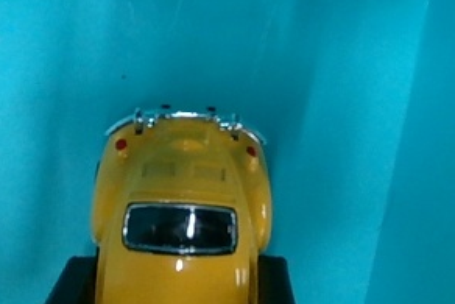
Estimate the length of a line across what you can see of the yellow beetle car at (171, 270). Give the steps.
Actual size ≈ 3.7 cm
Endpoints: (98, 268), (255, 274)
Size in the image = sqrt((255 - 98)^2 + (274 - 268)^2) = 157 px
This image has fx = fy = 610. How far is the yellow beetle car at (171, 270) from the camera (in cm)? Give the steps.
Depth = focal length * actual size / size in the image = 610 * 3.7 / 157 = 14.4 cm
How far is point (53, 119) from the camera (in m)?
0.169
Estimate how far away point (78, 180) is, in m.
0.174
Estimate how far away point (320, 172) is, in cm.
19.6
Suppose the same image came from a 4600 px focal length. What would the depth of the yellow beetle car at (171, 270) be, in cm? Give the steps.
Depth = focal length * actual size / size in the image = 4600 * 3.7 / 157 = 108.4 cm
